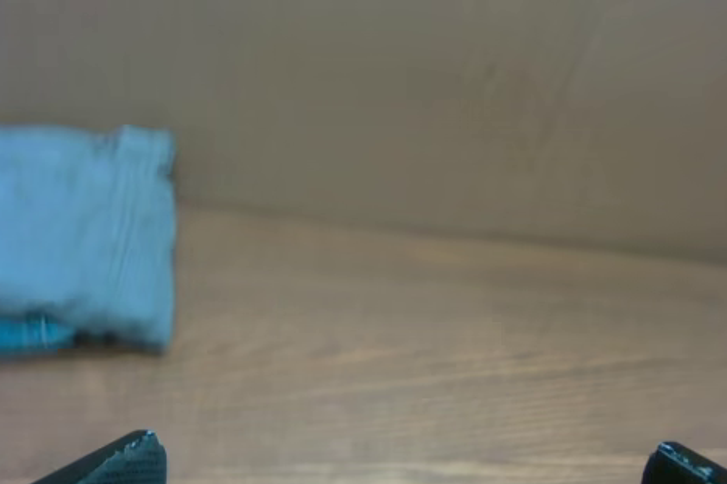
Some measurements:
Q: To grab the grey-blue garment near (41, 201), do I steer left or right?
A: left
Q: Forward gap along the tool axis between gripper tips and the grey-blue garment near (41, 201)? I need it in cm.
A: 28.6
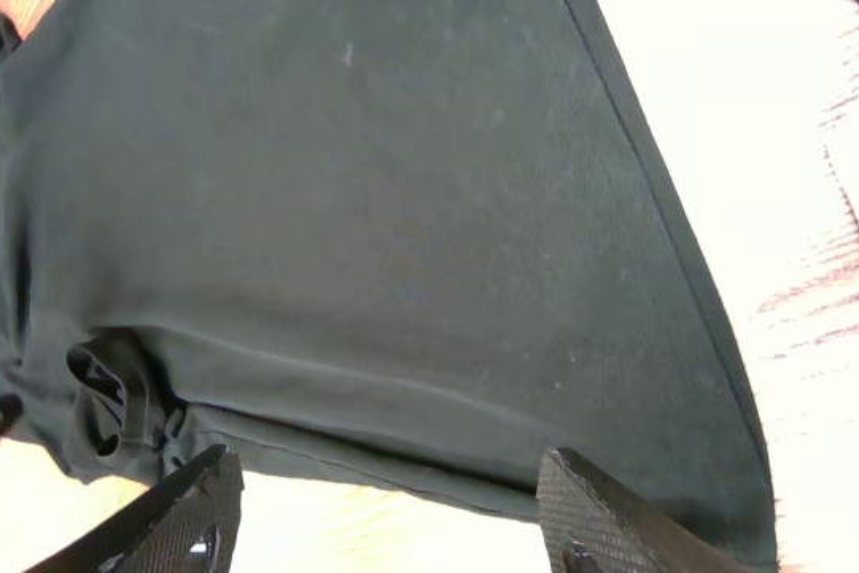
Q: To grab the black cloth near (323, 198), do I steer left or right?
A: left
Q: Forward gap along the tool axis between gripper tips and the black cloth near (323, 198)? I need it in cm.
A: 20.9
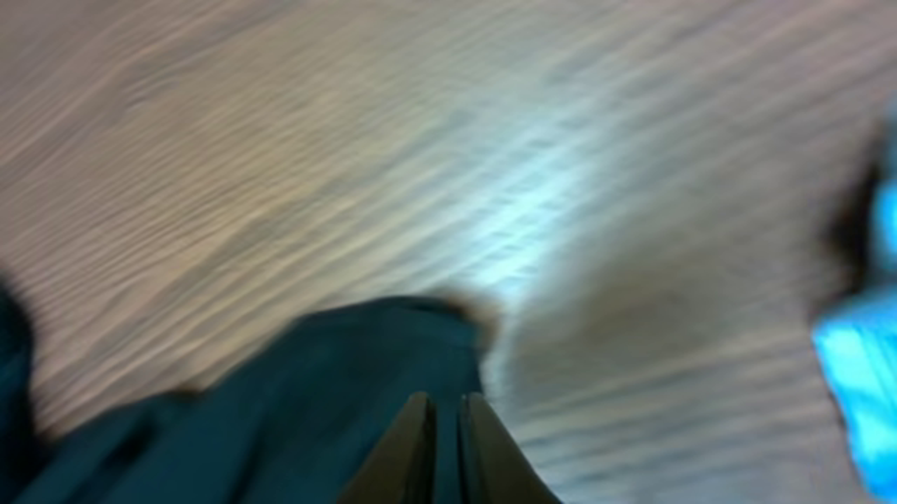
Q: To grab the black cloth near (262, 441), do I steer left or right?
A: left
Q: Forward gap along the tool axis between gripper tips and the black cloth near (262, 441)? I need it in cm.
A: 7.7
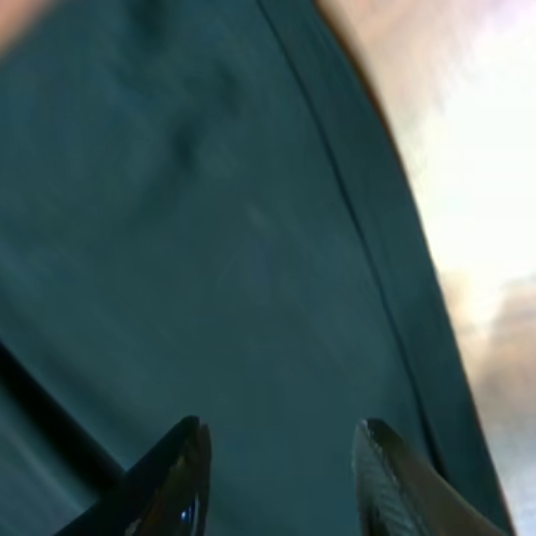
Q: To grab the grey-blue garment near (133, 230), do I steer left or right?
A: left
Q: Forward gap along the tool axis between gripper tips and the grey-blue garment near (133, 230)? I need it in cm.
A: 15.2
